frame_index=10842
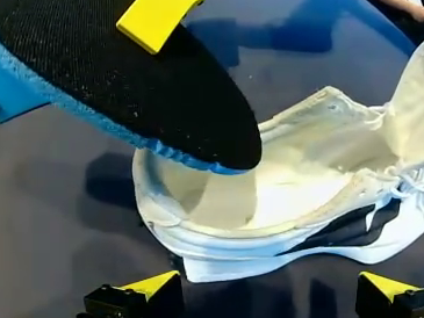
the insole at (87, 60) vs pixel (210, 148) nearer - the insole at (87, 60)
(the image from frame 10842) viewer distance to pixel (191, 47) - 10 centimetres
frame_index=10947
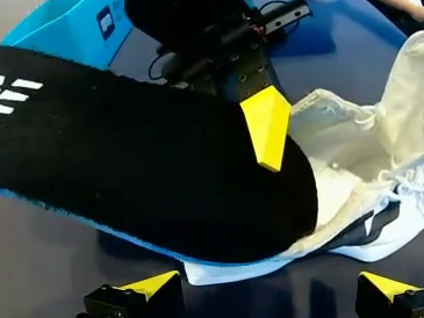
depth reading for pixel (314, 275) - 17 centimetres
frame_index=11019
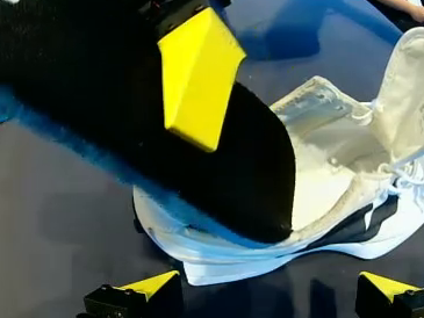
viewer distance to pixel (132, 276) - 19 centimetres
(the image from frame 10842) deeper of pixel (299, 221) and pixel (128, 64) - pixel (299, 221)
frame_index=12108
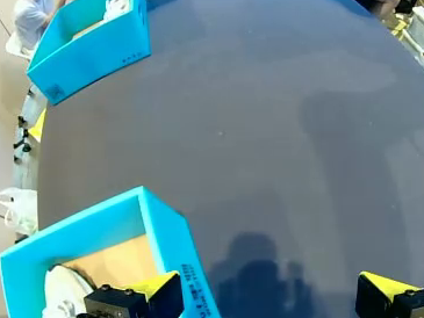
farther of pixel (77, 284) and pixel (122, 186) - pixel (122, 186)
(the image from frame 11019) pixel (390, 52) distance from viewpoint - 36 centimetres
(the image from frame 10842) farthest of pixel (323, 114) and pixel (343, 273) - pixel (343, 273)
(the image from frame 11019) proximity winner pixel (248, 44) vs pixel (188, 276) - pixel (188, 276)
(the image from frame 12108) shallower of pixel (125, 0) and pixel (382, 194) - pixel (382, 194)
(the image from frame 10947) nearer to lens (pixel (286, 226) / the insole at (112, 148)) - the insole at (112, 148)
